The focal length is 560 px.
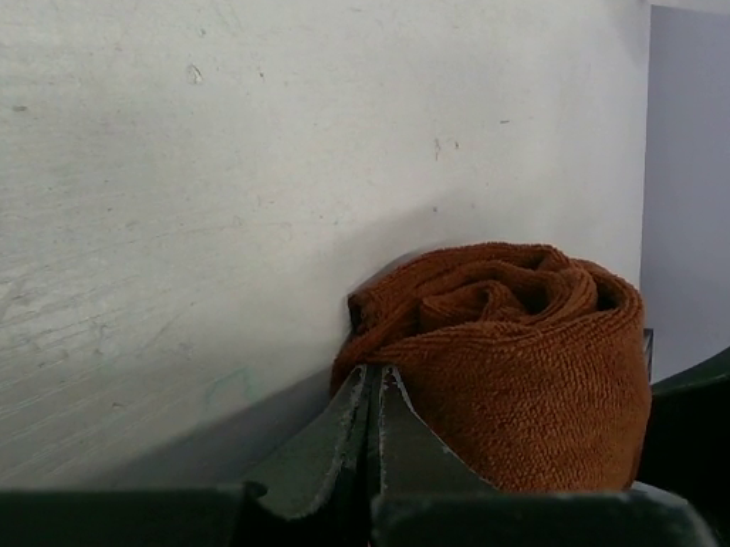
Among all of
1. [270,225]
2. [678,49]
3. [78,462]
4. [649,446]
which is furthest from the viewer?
[678,49]

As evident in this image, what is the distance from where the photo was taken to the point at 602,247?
41.1 centimetres

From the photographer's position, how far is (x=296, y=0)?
12.5cm

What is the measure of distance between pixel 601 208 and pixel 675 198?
27.3 cm

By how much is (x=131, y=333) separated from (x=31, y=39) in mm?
47

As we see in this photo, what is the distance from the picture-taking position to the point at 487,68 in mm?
212

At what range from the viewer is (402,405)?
112 mm

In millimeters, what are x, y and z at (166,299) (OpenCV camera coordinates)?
(-36, 5, 104)

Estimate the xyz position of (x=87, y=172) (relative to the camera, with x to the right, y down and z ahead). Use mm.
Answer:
(-44, -16, 90)

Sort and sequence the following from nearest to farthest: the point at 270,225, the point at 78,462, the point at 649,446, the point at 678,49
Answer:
the point at 78,462 < the point at 270,225 < the point at 649,446 < the point at 678,49

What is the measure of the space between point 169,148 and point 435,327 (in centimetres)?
8.0

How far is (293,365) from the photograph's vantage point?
0.438 ft

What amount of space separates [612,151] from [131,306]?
40.4cm

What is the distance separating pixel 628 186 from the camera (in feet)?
1.569

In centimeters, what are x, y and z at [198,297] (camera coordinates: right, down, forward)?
(-3.2, 0.5, 10.9)

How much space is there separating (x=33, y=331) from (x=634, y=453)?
146 mm

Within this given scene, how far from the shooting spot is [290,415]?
0.439 ft

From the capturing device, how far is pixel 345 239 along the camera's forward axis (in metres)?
0.146

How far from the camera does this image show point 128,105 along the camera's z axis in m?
0.095

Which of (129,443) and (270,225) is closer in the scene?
(129,443)

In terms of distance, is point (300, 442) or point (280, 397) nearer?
point (300, 442)

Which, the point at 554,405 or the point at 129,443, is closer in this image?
the point at 129,443
